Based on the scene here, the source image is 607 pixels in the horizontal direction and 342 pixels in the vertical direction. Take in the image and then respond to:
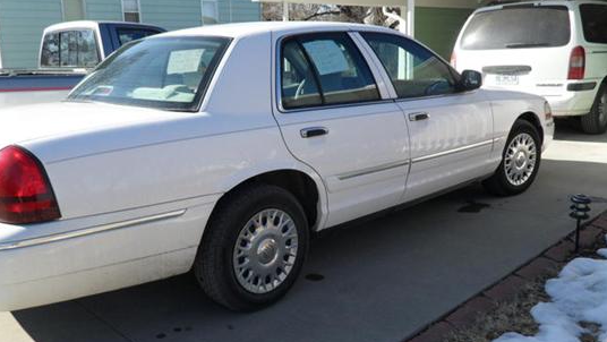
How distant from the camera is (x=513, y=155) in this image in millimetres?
5688

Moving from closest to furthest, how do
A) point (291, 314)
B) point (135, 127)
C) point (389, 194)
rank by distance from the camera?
1. point (135, 127)
2. point (291, 314)
3. point (389, 194)

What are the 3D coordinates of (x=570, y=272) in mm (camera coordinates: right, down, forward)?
(1687, 642, 3896)

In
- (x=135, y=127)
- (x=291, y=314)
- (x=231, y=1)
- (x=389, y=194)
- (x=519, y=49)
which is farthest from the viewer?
(x=231, y=1)

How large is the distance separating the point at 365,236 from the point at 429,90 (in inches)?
49.3

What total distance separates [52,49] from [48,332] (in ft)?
23.1

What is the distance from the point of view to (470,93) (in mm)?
5037

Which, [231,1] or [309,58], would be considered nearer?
[309,58]

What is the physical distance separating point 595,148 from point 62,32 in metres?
7.67

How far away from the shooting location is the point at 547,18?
8106mm

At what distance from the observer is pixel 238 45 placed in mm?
3527

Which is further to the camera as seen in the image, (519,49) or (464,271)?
(519,49)

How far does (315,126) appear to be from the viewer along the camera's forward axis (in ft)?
12.1

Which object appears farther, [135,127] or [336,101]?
[336,101]

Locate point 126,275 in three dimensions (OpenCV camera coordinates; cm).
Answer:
(-89, 52, 301)

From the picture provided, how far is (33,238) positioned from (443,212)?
3.72 meters

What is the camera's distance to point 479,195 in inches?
234

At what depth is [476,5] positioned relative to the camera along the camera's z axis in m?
15.5

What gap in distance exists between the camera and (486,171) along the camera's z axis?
5.33 metres

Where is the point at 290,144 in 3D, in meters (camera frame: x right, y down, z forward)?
(-0.08, -0.16, 3.56)

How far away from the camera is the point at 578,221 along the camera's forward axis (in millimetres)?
4265

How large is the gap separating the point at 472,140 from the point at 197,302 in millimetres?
2610

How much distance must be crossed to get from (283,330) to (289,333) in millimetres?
52
